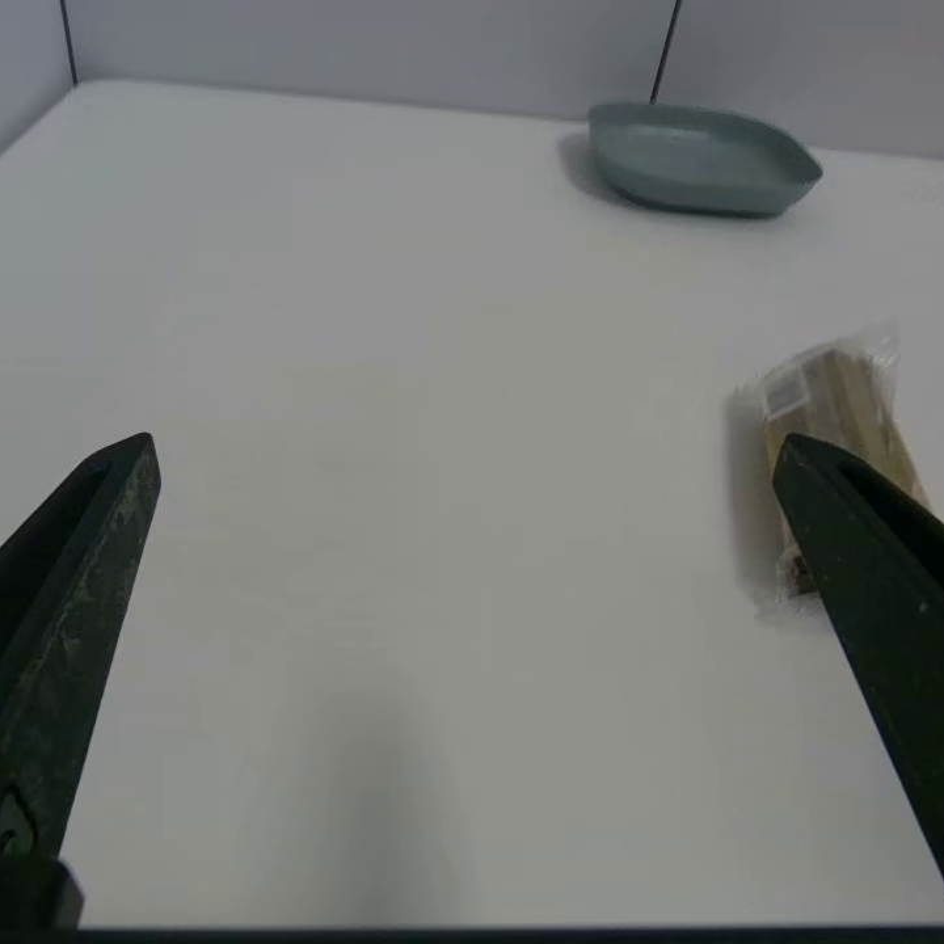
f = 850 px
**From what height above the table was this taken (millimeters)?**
193 millimeters

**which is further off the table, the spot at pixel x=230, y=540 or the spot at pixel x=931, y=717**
the spot at pixel x=931, y=717

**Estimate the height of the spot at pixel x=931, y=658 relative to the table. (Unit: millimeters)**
127 millimeters

